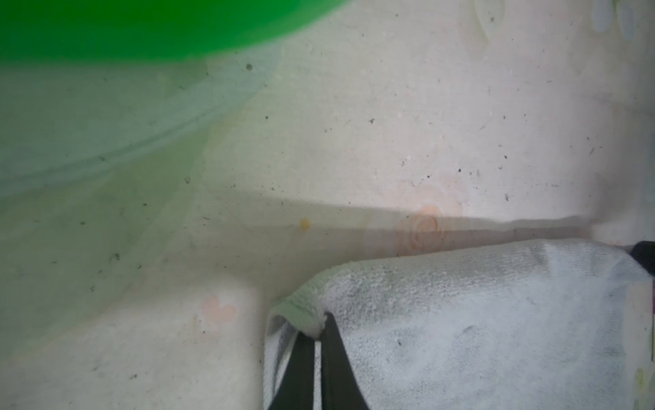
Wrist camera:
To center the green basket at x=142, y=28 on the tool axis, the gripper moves 72 mm to the left and 103 mm up.
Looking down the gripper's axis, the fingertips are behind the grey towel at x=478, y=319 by 48 mm.
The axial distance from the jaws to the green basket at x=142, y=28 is 53 mm.
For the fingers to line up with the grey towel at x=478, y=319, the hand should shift 116 mm to the right.
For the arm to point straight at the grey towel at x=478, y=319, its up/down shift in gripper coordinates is 60 mm down.
